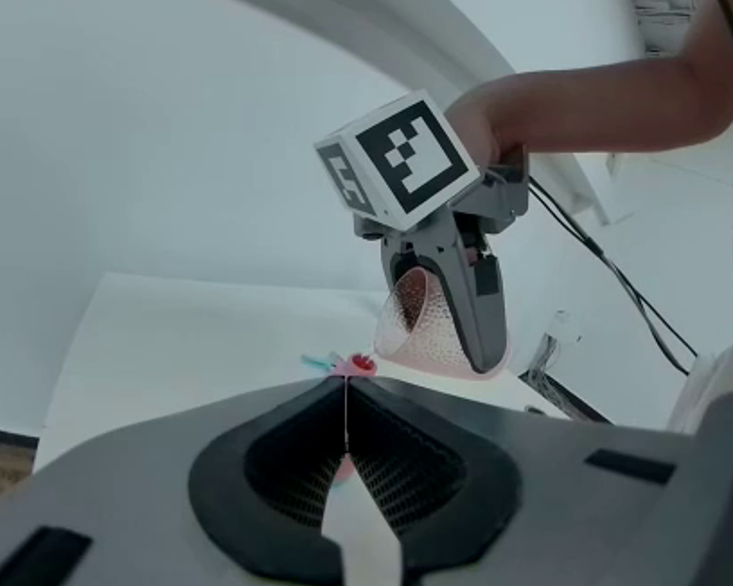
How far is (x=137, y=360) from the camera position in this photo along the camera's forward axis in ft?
0.927

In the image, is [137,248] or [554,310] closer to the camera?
[137,248]

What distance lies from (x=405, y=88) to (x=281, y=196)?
0.411 m

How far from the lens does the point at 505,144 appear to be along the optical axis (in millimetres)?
187

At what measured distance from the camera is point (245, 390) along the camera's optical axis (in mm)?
329

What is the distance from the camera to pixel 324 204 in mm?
600

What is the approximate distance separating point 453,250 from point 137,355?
390mm

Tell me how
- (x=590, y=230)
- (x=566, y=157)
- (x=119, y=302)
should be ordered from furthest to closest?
(x=590, y=230), (x=566, y=157), (x=119, y=302)

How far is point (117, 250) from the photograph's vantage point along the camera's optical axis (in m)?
0.408

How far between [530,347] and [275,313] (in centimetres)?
227.7

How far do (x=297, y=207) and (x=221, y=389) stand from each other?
16.03 inches

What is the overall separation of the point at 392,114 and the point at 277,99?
1.505 feet

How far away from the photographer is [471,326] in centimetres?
17.1

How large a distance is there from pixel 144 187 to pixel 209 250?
18.3 centimetres

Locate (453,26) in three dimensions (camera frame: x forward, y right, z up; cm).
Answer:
(44.3, 22.5, 61.9)

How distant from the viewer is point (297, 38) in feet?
1.234

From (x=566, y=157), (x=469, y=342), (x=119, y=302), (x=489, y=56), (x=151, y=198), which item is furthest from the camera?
(x=566, y=157)

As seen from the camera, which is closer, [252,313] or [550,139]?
[550,139]

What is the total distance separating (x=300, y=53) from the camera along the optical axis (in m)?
0.396

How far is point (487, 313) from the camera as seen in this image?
0.557 ft

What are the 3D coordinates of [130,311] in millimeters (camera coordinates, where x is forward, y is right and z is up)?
(339, -365, -43)

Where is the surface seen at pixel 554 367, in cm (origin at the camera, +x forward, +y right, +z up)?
(217.4, 165.1, -70.2)

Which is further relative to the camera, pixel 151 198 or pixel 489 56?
pixel 489 56
